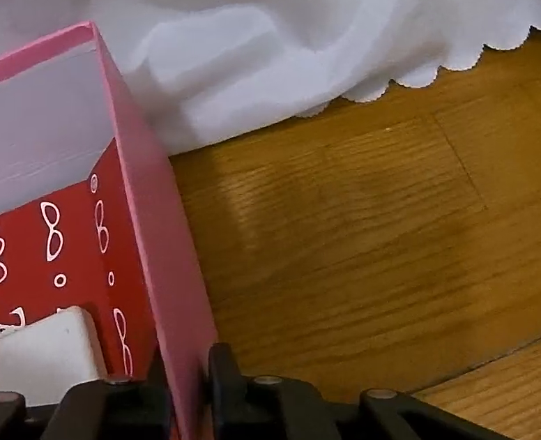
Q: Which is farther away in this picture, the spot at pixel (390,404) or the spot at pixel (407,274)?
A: spot at pixel (407,274)
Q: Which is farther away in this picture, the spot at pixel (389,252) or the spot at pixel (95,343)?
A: spot at pixel (389,252)
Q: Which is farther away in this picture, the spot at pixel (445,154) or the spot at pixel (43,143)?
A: spot at pixel (445,154)
